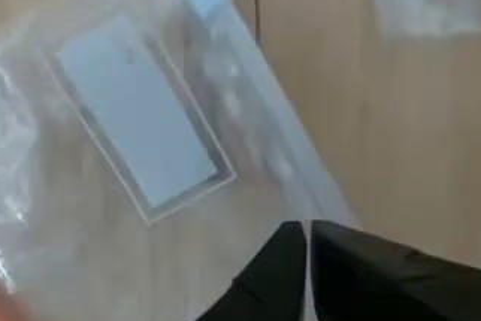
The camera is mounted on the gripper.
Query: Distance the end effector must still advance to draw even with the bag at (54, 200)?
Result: The forward distance from the fingertips along the tool axis to the bag at (54, 200) is 0.9 inches.
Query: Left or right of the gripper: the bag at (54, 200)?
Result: Compared with the jaws, the bag at (54, 200) is off to the left.
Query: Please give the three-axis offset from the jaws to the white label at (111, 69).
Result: The arm brings its fingertips to the white label at (111, 69) by translating the gripper 1.9 inches to the left, 1.3 inches up and 1.1 inches forward.
